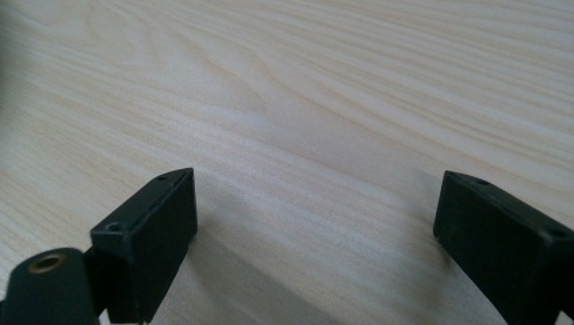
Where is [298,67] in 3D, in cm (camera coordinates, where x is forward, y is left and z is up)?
(14.0, -0.6, 4.5)

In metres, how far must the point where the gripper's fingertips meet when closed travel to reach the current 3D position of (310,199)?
0.008

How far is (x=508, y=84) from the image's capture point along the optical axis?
134 mm

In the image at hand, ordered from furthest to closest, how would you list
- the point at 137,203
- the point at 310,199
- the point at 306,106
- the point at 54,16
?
1. the point at 54,16
2. the point at 306,106
3. the point at 310,199
4. the point at 137,203

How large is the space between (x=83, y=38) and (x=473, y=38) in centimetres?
19.9

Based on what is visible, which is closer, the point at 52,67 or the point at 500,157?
the point at 500,157

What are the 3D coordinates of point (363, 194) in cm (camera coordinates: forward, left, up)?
(10.9, -2.9, -1.2)

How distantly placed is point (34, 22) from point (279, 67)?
0.438 ft

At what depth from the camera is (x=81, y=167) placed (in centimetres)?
11.4

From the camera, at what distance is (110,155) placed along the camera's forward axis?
11.6 centimetres

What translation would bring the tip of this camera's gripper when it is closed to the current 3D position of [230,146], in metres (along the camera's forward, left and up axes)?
(0.006, 0.031, 0.013)

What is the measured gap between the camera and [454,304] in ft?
0.301

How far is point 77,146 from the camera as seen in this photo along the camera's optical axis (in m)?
0.118

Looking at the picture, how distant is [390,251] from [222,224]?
0.058 m

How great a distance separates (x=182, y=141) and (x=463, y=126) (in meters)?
0.118

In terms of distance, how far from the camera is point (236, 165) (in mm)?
115

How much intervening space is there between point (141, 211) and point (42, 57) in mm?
134

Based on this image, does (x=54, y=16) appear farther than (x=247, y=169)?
Yes

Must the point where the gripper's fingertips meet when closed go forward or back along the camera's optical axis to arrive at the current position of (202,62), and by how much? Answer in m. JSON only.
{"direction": "forward", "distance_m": 0.028}

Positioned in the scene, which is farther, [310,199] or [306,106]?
[306,106]

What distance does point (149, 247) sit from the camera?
6.2 centimetres

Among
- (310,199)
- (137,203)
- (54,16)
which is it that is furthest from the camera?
(54,16)

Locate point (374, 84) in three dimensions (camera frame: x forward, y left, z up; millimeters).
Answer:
(135, -40, 36)

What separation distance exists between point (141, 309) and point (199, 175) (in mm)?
58

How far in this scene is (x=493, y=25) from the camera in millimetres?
154

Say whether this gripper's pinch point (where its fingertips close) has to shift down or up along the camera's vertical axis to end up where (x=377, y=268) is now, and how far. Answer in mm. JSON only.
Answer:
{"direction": "down", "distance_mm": 29}

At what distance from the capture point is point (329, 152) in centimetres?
11.8
